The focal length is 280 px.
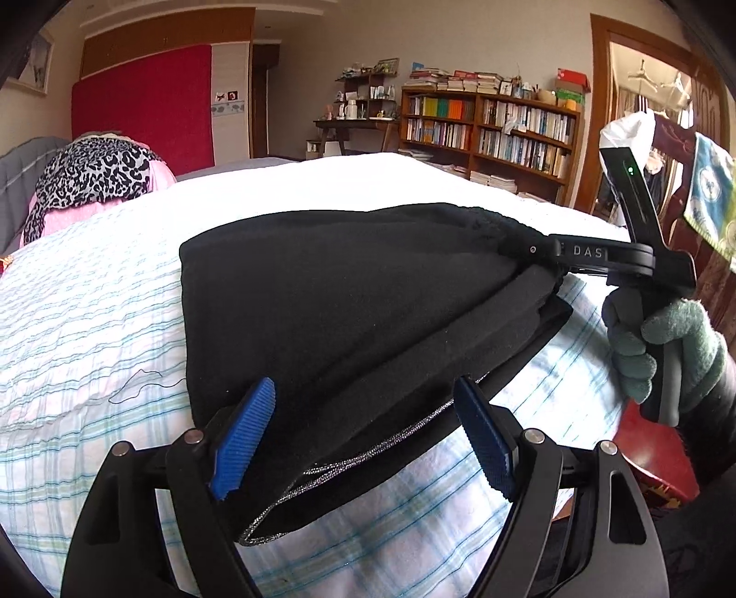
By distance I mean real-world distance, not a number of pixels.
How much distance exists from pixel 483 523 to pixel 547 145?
222.7 centimetres

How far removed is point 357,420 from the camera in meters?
0.110

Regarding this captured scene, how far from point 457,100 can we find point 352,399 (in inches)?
102.88

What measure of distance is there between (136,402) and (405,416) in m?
0.159

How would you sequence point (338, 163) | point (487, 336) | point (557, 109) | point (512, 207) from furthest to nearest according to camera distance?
point (557, 109) > point (338, 163) > point (512, 207) > point (487, 336)

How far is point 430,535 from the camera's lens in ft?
0.275

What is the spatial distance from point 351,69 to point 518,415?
3812mm

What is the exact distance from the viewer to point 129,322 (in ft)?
0.632

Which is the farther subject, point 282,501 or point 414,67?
point 414,67

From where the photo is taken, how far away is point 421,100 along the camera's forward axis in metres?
2.126

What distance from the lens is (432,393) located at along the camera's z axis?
0.132 metres

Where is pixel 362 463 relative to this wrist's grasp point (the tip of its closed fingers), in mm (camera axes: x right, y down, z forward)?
(-1, 35, -21)

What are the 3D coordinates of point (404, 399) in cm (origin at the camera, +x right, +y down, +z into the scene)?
(1.9, 4.6, 12.7)

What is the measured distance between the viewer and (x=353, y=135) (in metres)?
3.237

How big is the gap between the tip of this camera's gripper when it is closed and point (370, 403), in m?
0.017

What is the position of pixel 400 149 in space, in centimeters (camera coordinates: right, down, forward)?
(35.2, -151.4, 248.6)

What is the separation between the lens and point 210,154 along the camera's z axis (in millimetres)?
2731

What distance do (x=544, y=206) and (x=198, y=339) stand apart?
64.5 centimetres

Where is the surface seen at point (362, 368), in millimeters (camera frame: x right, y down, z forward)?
(-1, 31, 129)

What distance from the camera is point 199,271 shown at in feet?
0.611

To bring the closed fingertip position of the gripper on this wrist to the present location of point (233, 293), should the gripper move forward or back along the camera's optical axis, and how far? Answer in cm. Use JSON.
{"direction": "forward", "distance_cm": 3.3}

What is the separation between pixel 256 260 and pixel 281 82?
570.5 centimetres

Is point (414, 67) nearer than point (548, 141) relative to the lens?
No

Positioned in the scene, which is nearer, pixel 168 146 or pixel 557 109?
pixel 557 109

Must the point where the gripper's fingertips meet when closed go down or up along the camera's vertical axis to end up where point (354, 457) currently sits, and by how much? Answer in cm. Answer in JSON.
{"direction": "down", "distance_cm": 3.3}

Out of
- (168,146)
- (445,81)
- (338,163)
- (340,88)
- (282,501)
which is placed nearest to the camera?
(282,501)

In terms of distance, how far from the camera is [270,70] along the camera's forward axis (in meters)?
4.038
